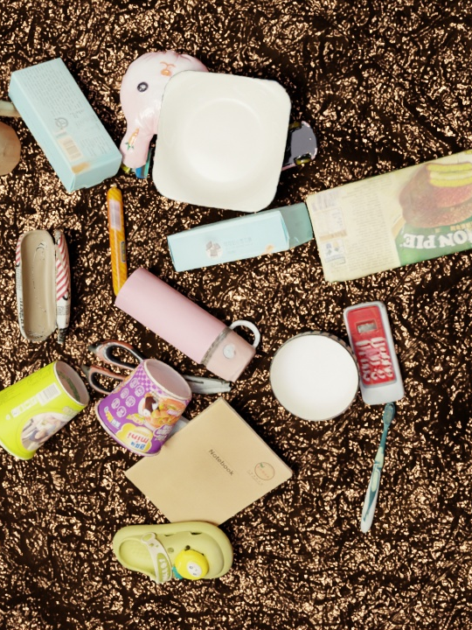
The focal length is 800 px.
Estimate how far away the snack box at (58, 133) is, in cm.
106.8
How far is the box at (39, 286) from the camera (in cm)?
114.7
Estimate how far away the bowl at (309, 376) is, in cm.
105.7
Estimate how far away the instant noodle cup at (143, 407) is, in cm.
110.1
